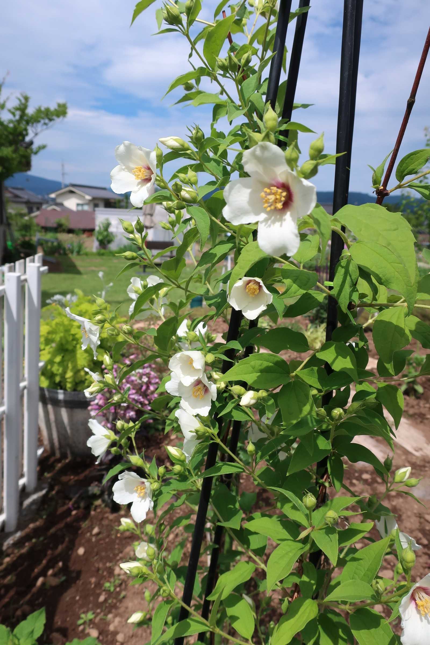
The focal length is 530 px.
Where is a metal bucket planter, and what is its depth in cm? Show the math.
Pixel: (64, 422)
Edges: (55, 389), (73, 456)
Size in the image = √((73 − 55)² + (456 − 389)²) = 69 px
Real size ≈ 25.7 cm
Distance from the camera = focal length × real size ÷ size in the image = 530 × 25.7 ÷ 69 = 197.4 cm
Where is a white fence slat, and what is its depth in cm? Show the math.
Pixel: (11, 398)
Edges: (11, 530), (13, 273)
Size in the image = √((13 − 11)² + (530 − 273)²) = 257 px
Real size ≈ 83.9 cm
Distance from the camera = focal length × real size ÷ size in the image = 530 × 83.9 ÷ 257 = 173.0 cm
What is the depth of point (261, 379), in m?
1.066
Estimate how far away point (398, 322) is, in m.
1.054
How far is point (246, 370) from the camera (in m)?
1.063
